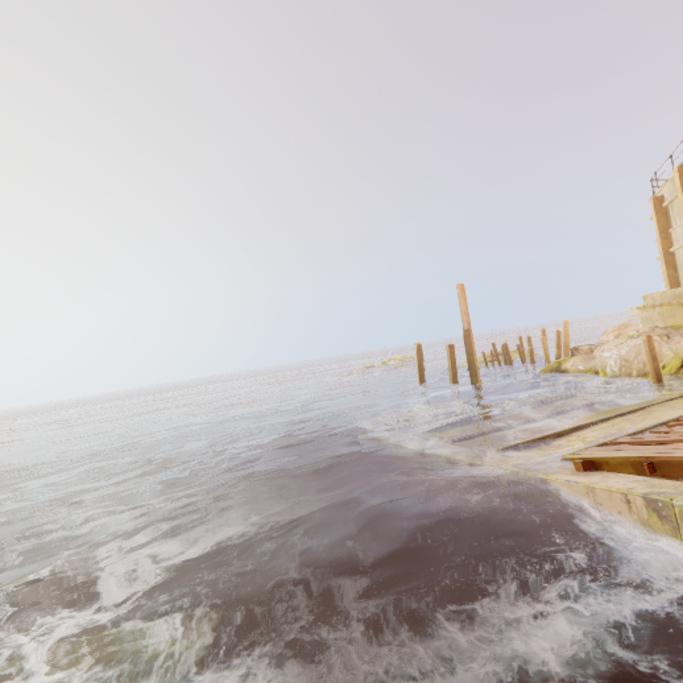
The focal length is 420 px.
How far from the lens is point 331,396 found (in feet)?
118

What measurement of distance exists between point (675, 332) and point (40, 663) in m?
17.5

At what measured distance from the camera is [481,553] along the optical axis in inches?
243

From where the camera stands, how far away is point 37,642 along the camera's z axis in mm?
5514

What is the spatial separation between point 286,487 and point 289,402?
2455 cm

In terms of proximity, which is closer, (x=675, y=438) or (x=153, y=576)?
(x=675, y=438)

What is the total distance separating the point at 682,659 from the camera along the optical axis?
3.73 m

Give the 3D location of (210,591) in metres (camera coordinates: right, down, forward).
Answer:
(-1.94, 3.73, 6.48)

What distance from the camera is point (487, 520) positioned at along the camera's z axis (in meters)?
6.80

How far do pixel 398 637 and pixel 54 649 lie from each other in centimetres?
423

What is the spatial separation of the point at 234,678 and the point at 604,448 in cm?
574

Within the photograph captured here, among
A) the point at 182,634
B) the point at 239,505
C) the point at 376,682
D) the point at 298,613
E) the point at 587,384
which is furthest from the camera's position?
the point at 587,384

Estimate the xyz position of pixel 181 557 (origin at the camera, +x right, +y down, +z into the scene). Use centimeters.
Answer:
(-300, 406, 819)

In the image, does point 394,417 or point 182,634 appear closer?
point 182,634

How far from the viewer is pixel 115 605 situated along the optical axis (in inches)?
250

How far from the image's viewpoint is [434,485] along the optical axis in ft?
28.7

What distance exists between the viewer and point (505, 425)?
1096cm

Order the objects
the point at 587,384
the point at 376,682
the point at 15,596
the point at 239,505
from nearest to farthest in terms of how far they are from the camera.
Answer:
the point at 376,682
the point at 15,596
the point at 239,505
the point at 587,384

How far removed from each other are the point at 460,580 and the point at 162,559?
5.60 m

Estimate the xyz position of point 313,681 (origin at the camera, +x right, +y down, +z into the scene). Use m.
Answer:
(-0.27, 3.37, 4.29)

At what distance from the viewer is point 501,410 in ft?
44.0

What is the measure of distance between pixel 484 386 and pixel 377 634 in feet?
73.5
